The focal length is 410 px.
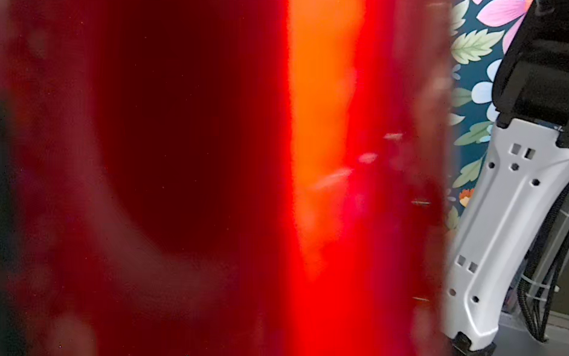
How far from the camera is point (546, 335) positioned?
32.62 inches

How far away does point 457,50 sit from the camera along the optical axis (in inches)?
26.84

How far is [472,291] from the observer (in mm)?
412

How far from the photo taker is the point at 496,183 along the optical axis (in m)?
0.397

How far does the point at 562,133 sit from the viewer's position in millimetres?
370

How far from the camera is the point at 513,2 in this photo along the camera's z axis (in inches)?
26.51

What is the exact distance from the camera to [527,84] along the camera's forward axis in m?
0.381

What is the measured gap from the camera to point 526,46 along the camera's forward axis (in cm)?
37.9
